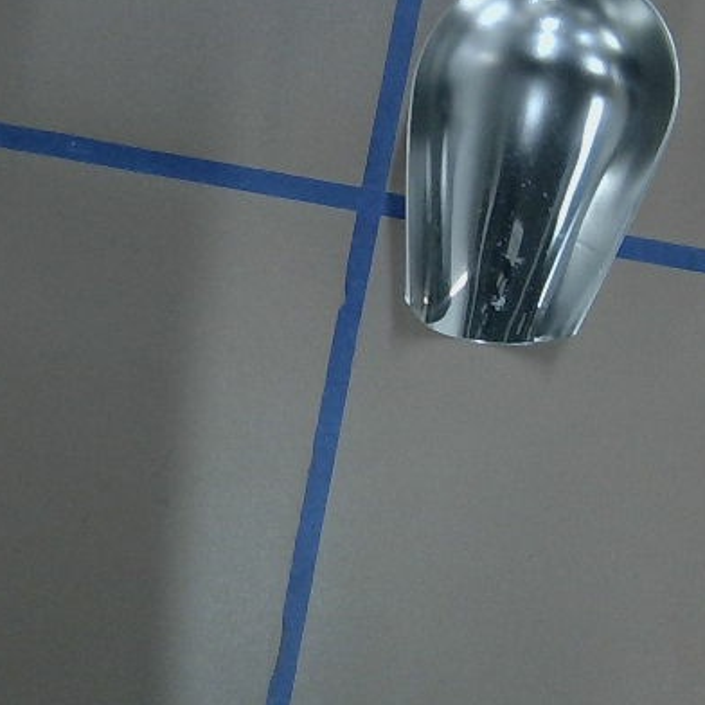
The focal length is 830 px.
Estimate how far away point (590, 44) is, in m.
0.293
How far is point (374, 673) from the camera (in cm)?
34.9
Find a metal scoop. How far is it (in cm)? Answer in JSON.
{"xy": [538, 151], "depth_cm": 30.3}
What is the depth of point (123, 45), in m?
0.332
